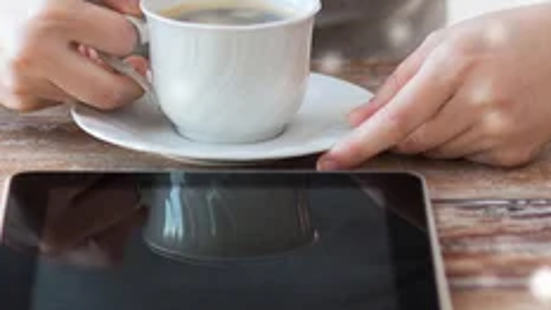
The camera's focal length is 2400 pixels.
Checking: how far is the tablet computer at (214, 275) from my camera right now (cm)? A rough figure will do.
100 cm
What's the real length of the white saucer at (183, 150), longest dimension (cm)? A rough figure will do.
14 cm
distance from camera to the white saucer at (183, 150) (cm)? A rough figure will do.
114 cm
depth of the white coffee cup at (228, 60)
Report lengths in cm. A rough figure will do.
113 cm
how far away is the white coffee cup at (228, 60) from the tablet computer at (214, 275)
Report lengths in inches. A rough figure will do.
6 in
